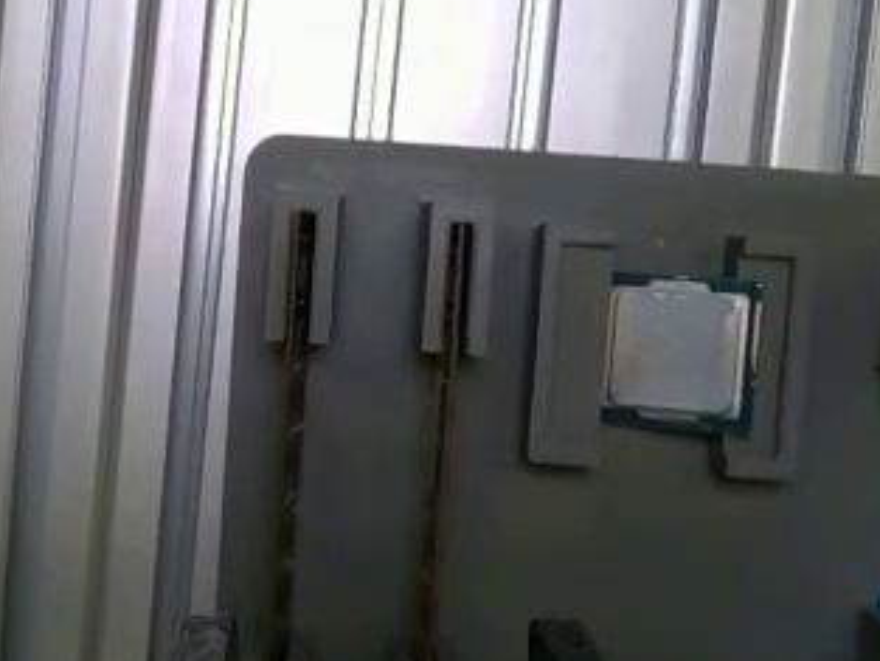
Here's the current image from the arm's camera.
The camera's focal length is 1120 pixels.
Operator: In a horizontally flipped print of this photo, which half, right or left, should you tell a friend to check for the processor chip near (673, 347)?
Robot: Left
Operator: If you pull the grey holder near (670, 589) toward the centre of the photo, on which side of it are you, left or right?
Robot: Left
